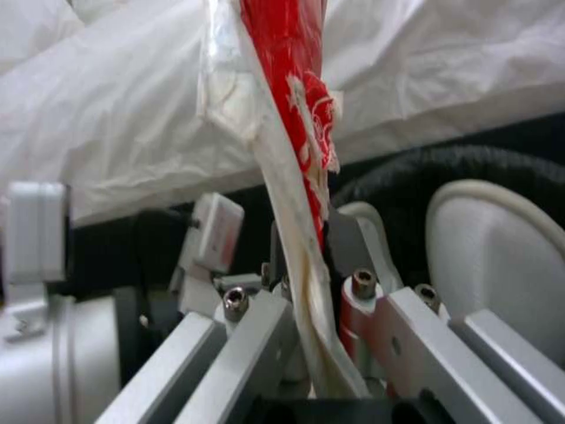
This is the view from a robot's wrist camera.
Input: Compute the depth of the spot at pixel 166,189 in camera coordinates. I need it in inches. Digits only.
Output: 19
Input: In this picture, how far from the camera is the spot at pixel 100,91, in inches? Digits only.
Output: 18
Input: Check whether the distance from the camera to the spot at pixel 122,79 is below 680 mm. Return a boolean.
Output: true
